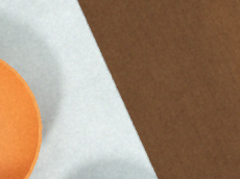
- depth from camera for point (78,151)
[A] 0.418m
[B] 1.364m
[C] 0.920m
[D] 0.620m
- A
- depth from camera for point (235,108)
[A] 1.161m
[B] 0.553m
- A
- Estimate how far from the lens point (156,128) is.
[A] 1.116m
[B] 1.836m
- A
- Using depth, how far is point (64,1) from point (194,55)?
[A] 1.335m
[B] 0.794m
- B
